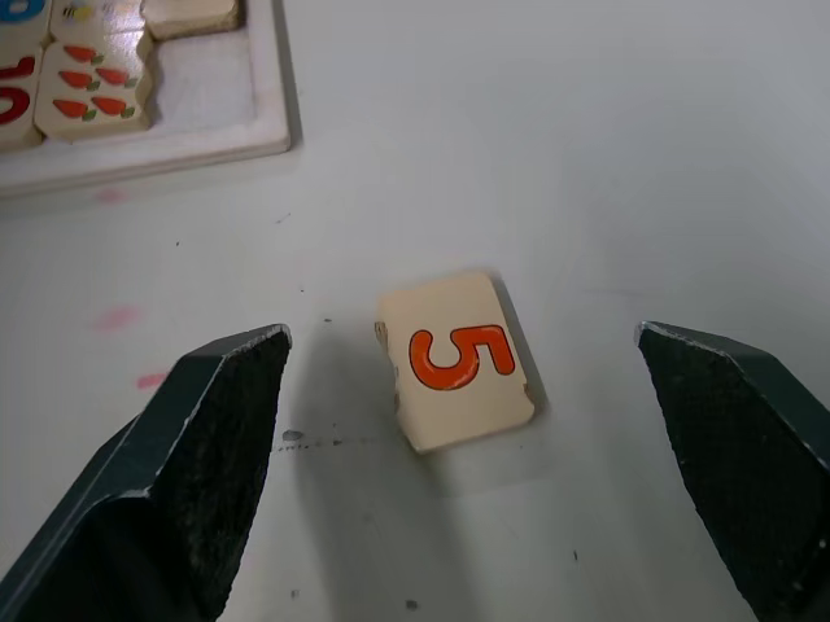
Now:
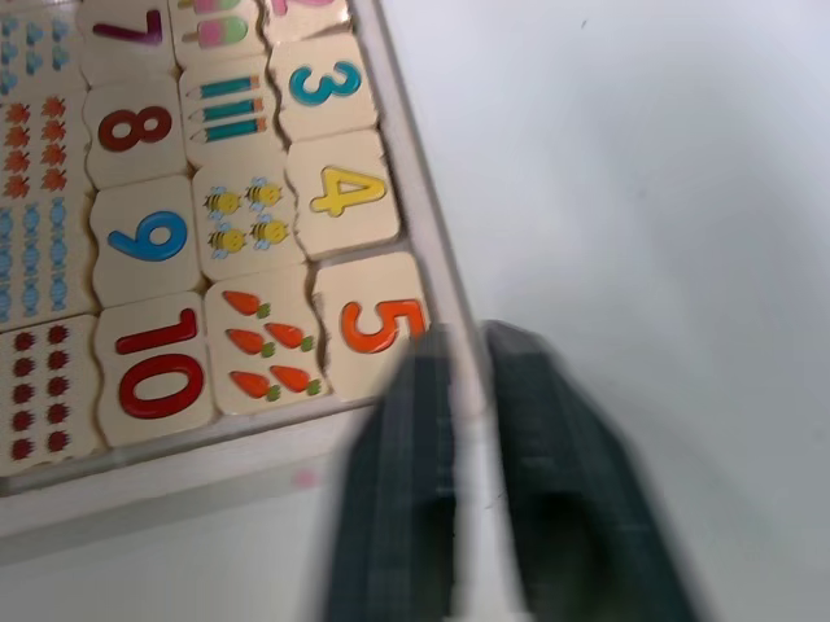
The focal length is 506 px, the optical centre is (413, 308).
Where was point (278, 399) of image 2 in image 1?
[92, 119]
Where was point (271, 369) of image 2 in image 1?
[92, 99]
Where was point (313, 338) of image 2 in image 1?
[136, 80]
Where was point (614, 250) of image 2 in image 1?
[422, 28]
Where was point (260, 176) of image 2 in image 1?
out of view
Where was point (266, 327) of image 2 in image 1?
[96, 70]
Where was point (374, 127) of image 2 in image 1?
out of view
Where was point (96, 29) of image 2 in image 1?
out of view
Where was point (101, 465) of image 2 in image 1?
out of view
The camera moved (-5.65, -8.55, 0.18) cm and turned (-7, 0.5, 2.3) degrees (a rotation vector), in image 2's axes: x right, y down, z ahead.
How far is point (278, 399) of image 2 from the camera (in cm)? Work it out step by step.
Same point in image 1: (92, 119)
Lens distortion: small
With the camera's turn undone = (92, 119) rotated by (7, -0.5, -2.3) degrees = (59, 58)
Parallax in y = 58 - 399 = -341 px
Pixels from centre = 58 - 308 = -250 px
Depth = (focal length · move down - pixels from centre · move ahead) / parallax = (506 · (-8.55) - (-250) · 0.18) / (-341) = (-4326.3 - (-45)) / (-341) = -4281.3 / (-341) = 12.6 cm
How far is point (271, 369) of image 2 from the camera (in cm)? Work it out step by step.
Same point in image 1: (92, 99)
Lens distortion: small
With the camera's turn undone = (92, 99) rotated by (7, -0.5, -2.3) degrees = (56, 35)
Parallax in y = 35 - 369 = -334 px
Pixels from centre = 35 - 308 = -273 px
Depth = (focal length · move down - pixels from centre · move ahead) / parallax = (506 · (-8.55) - (-273) · 0.18) / (-334) = (-4326.3 - (-49.14)) / (-334) = -4277.16 / (-334) = 12.8 cm
